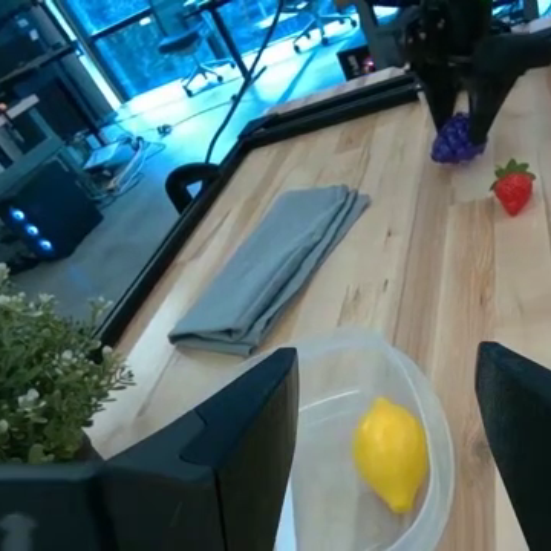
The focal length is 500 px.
Suppose the red strawberry at (511, 189) stays put and the yellow fruit at (389, 435) gets nudged toward it. Seen from the camera, does the yellow fruit at (389, 435) slide right or left?
=> Right
Splitting the image with a vertical line between the yellow fruit at (389, 435) and the red strawberry at (511, 189), is the yellow fruit at (389, 435) in the left or right part?
=> Left
